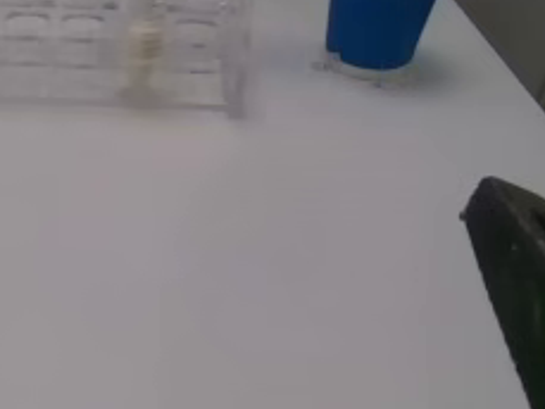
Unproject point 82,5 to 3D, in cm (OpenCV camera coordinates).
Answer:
(-11.4, -12.0, 45.6)

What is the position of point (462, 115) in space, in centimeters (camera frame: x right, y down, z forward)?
(11.5, -5.6, 52.2)

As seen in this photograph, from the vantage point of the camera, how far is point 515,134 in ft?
1.68

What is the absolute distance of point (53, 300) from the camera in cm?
33.6

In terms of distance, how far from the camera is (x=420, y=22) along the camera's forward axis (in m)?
0.54

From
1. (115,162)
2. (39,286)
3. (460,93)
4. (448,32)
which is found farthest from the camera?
(448,32)

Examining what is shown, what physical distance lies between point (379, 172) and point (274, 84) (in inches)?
4.23

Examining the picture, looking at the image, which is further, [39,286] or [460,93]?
[460,93]

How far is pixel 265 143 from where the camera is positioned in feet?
1.52

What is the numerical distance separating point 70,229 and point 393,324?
0.16 metres

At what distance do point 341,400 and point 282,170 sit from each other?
0.16 meters

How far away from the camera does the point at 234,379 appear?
32.0 centimetres

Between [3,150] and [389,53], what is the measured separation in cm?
26.2

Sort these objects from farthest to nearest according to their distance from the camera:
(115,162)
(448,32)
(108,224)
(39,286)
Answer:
(448,32) > (115,162) > (108,224) > (39,286)

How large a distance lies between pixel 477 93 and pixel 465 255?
174mm

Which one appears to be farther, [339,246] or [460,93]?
[460,93]

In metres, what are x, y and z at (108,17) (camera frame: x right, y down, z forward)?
(-0.099, -0.112, 0.458)

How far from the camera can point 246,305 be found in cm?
35.5

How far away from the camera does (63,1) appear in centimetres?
45.3

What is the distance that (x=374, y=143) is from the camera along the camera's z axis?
481 mm

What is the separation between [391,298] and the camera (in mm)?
375

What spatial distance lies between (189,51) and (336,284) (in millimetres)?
178
